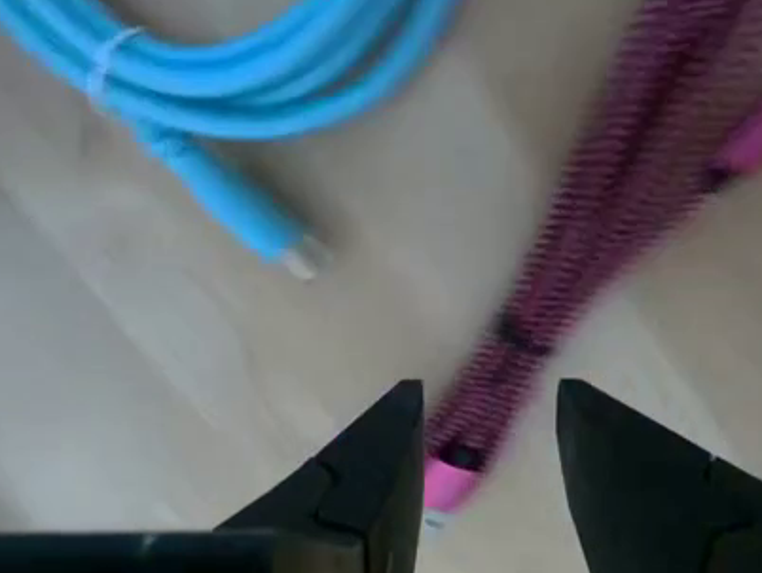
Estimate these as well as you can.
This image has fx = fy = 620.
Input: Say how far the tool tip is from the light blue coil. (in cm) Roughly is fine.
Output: 8
